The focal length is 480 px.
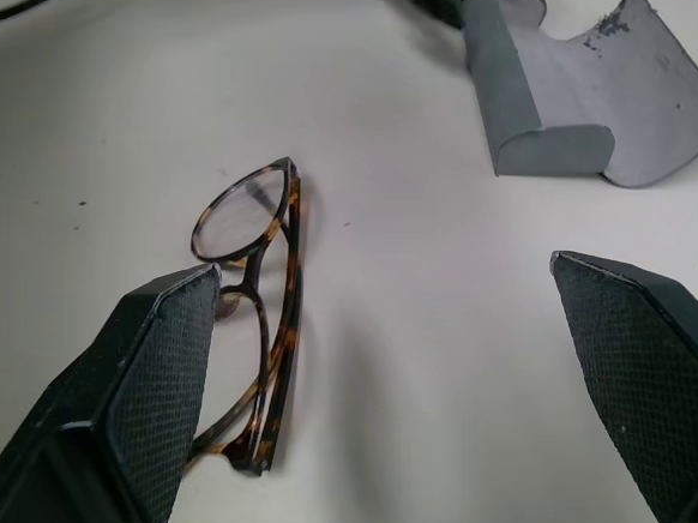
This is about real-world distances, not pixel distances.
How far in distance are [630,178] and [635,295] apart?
209mm

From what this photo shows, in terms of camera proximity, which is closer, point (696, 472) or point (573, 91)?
point (696, 472)

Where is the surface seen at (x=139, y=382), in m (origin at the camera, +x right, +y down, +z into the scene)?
(-0.028, 0.016, 0.064)

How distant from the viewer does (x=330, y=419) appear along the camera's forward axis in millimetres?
160

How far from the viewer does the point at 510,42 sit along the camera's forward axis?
25.8 cm

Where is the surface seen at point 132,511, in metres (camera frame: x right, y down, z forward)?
(-0.029, 0.033, 0.063)

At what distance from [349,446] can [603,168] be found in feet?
0.618

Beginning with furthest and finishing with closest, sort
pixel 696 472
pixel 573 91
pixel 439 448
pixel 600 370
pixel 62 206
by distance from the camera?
pixel 573 91 → pixel 62 206 → pixel 439 448 → pixel 600 370 → pixel 696 472

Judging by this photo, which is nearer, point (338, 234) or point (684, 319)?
point (684, 319)

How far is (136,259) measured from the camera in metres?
0.190

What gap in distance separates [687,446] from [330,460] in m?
0.109

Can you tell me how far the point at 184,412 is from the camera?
0.257 feet

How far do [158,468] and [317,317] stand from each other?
0.115m

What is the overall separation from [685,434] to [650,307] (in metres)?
0.017

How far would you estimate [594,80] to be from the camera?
0.309 meters

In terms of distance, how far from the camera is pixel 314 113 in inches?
10.05

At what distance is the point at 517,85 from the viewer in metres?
0.241

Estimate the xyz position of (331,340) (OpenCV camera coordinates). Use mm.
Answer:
(-6, 29, 177)

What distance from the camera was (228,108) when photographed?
0.819 feet

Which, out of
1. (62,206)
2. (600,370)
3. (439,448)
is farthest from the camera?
(62,206)

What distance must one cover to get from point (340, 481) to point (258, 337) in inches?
2.24

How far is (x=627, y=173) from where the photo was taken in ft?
0.829

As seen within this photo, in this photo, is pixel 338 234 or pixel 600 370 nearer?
pixel 600 370
